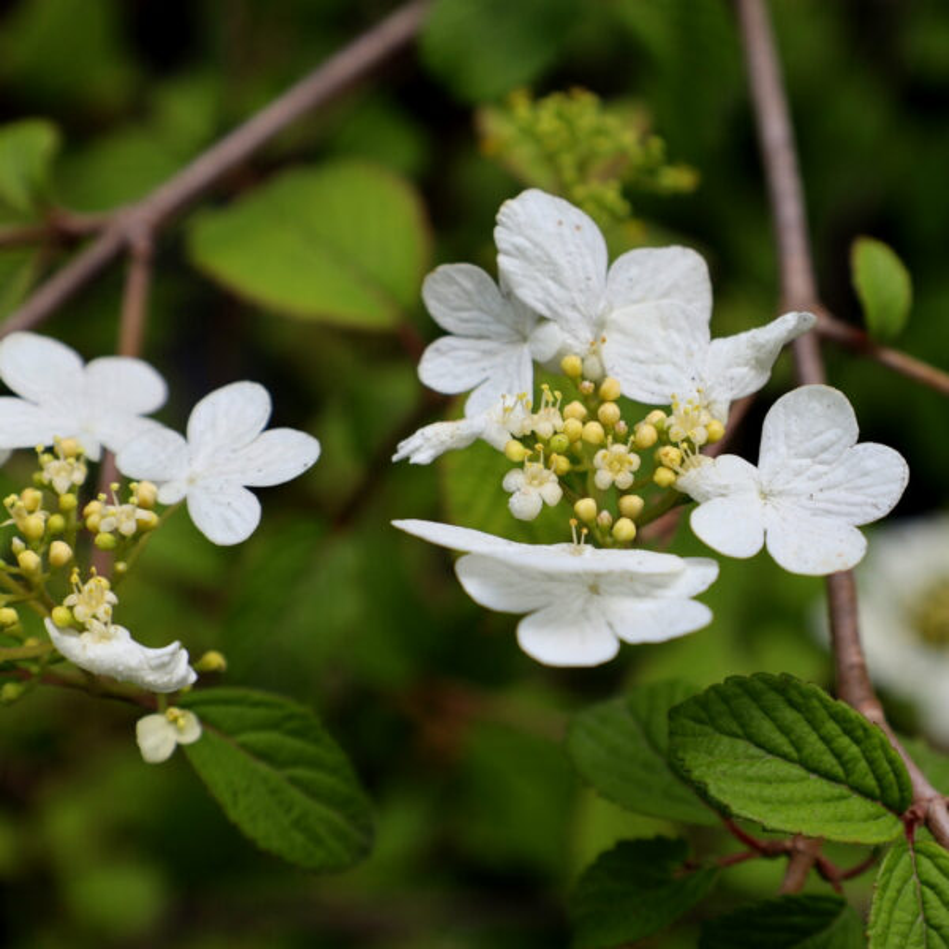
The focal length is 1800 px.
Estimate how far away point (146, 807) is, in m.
0.340
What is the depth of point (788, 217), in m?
0.250
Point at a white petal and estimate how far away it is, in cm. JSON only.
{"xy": [554, 261], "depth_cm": 19.9}
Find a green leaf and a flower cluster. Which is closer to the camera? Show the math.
Green leaf: at (321, 244), depth ≈ 28.2 cm
Flower cluster: at (622, 442), depth ≈ 19.8 cm
Compare the depths: 19.8 < 28.2
Closer: flower cluster
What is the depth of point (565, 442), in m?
0.190
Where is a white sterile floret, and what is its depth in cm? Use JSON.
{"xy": [576, 590], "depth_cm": 18.1}
